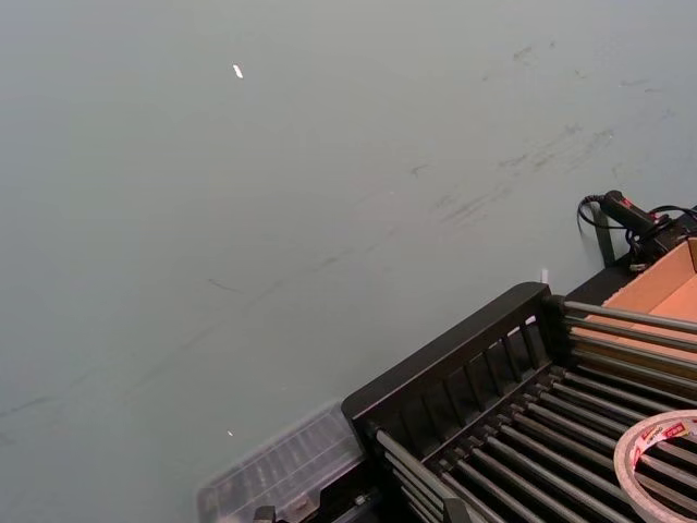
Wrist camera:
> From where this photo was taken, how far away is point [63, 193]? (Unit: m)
Roughly 0.351m
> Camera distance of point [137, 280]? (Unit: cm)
Roughly 38.5cm
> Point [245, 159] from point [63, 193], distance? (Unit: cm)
Roughly 15.0cm
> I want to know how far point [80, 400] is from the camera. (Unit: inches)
Roughly 15.4in
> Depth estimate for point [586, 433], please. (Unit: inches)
Roughly 13.8in
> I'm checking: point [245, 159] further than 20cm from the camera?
Yep
